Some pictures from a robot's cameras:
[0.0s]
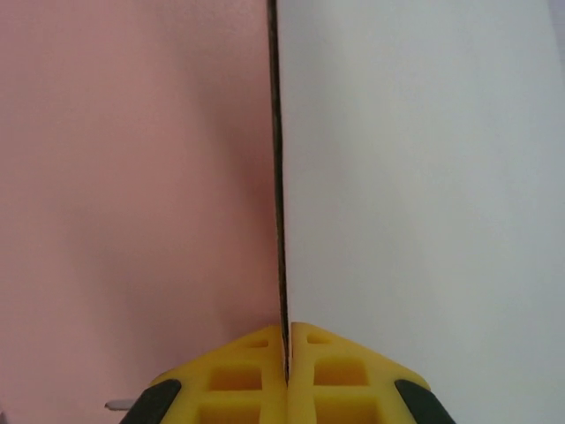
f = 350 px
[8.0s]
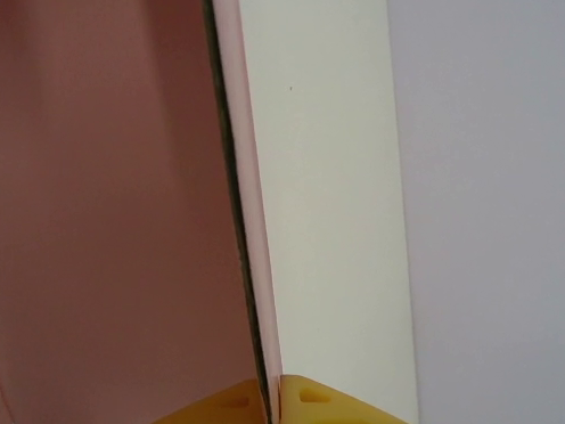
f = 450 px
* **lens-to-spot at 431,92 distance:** 458 mm
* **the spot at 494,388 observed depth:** 505 mm
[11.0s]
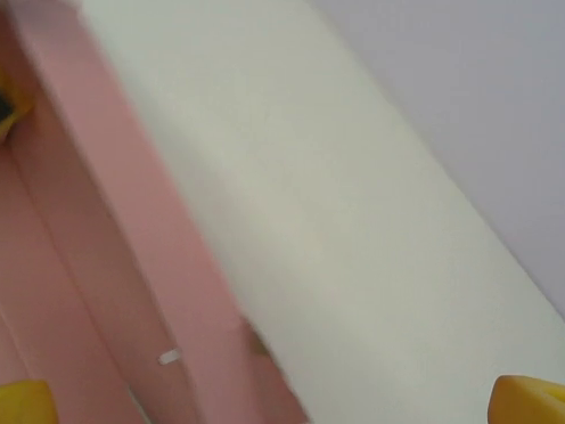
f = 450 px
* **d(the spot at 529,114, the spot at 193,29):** 352 mm
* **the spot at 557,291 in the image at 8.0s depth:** 441 mm
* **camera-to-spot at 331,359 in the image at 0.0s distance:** 72 mm
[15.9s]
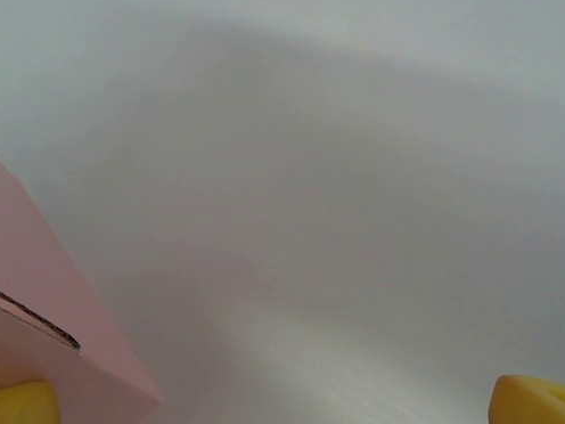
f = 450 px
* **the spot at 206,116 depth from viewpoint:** 266 mm
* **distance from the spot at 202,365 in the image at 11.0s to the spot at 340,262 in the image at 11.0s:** 232 mm
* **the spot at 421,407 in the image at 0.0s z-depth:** 55 mm
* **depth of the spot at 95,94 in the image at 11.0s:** 166 mm
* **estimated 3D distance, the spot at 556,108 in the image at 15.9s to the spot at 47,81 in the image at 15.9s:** 341 mm
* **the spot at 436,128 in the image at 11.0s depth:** 539 mm
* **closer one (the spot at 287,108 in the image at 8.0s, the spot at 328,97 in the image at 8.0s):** The spot at 287,108 in the image at 8.0s
